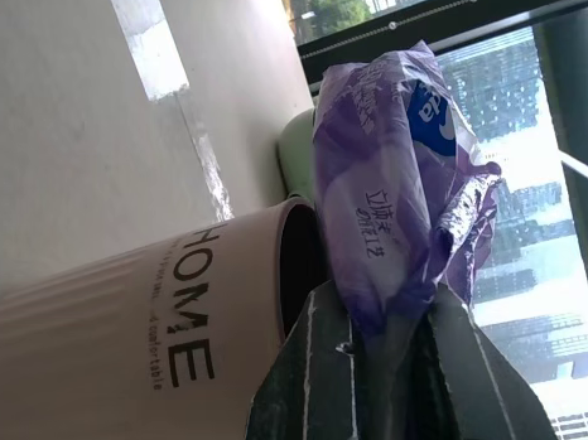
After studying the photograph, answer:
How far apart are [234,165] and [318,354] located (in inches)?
12.61

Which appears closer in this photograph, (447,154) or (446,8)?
(447,154)

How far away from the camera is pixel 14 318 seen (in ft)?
0.47

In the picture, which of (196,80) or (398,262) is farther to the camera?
(196,80)

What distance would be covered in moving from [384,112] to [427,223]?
2.9 cm

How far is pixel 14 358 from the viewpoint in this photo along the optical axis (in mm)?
134

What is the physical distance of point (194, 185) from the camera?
0.30 meters

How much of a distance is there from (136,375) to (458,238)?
79 millimetres

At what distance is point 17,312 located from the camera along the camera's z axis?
14.5 cm

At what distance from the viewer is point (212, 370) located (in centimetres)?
11.0

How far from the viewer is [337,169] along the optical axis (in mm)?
93

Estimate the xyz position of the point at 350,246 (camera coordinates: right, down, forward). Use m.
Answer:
(0.009, 0.004, 0.079)

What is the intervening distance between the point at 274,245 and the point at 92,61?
0.560ft

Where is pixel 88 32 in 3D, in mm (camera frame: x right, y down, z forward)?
(-97, -89, 243)

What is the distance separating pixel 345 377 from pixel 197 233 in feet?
0.28

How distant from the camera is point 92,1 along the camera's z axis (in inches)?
9.93

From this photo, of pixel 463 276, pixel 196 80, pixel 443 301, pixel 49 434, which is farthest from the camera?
pixel 196 80

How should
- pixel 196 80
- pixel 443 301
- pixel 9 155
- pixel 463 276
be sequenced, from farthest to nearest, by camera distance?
pixel 196 80, pixel 9 155, pixel 463 276, pixel 443 301

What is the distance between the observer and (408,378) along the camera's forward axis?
0.07 m

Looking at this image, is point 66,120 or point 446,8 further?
point 446,8

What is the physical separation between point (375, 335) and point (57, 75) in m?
0.19

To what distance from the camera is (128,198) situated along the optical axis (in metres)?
0.24

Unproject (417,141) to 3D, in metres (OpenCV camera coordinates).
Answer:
(0.025, -0.016, 0.099)
